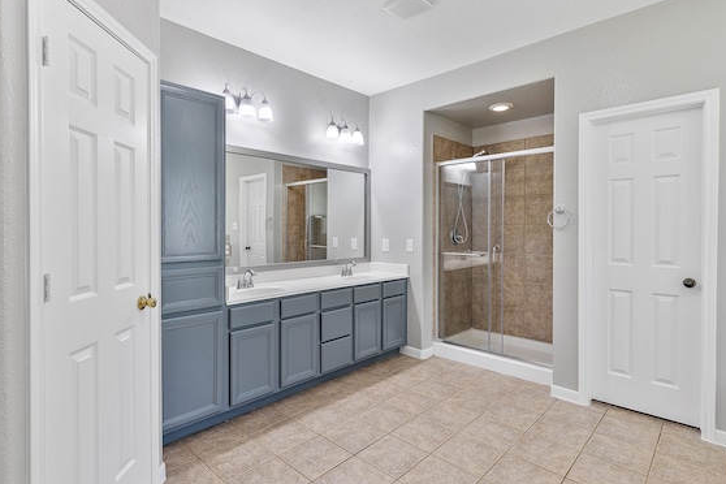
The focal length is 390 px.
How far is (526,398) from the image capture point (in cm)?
298

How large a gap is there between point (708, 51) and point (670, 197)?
2.87ft

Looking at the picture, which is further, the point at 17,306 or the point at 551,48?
the point at 551,48

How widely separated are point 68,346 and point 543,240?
12.7ft

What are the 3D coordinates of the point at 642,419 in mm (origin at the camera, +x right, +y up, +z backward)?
(1840, -1169, -2654)

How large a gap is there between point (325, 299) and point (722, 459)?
255 centimetres

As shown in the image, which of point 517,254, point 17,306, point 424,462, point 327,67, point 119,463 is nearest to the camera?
point 17,306

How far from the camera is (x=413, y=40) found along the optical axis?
2.98m

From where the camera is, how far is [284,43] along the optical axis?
2.99 meters

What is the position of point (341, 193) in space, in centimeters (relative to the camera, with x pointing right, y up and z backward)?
(-22, 49, -393)

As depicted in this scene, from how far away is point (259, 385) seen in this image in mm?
2678

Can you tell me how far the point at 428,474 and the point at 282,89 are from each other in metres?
3.03

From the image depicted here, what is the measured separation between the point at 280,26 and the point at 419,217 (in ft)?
6.67

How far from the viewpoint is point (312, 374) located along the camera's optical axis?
3043 millimetres

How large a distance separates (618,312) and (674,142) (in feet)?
3.86

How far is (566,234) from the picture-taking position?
115 inches

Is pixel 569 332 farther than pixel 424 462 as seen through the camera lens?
Yes

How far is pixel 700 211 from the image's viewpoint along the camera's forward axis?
7.93ft

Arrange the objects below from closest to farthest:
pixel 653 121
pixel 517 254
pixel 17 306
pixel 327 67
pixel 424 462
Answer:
pixel 17 306 → pixel 424 462 → pixel 653 121 → pixel 327 67 → pixel 517 254

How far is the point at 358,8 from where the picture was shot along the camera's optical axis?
99.1 inches

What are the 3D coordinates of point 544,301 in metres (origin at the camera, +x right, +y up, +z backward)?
(1.84, -0.60, -4.04)

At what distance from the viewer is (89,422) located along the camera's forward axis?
1.46 m

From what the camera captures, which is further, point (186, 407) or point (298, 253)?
point (298, 253)
